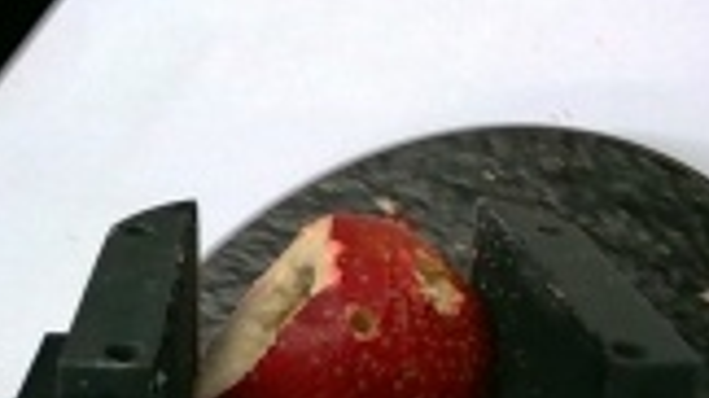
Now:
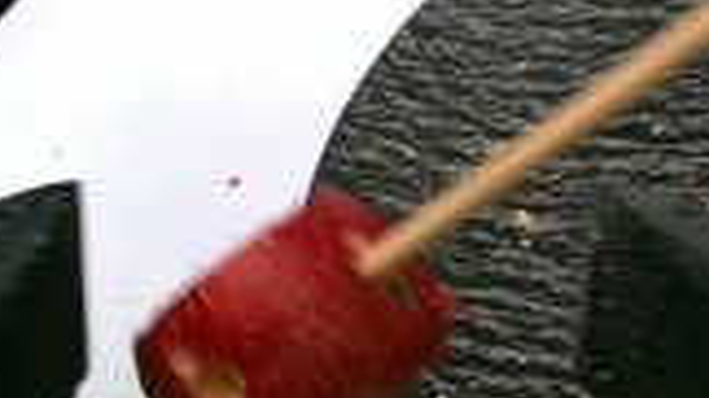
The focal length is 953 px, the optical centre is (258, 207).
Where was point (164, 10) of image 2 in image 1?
out of view
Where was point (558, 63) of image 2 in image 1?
hidden
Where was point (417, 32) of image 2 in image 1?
hidden
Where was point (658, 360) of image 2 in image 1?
on the gripper
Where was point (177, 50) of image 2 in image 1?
out of view
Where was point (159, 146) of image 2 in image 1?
out of view
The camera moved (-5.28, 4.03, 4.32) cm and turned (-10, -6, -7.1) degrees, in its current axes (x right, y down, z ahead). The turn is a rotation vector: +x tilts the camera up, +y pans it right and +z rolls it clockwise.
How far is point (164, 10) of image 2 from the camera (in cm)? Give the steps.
Match in image 1: out of view, so can't triangulate
Depth by eye: about 41.1 cm
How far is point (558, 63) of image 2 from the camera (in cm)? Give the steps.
Match in image 1: hidden, so can't triangulate
Depth by eye: about 23.7 cm
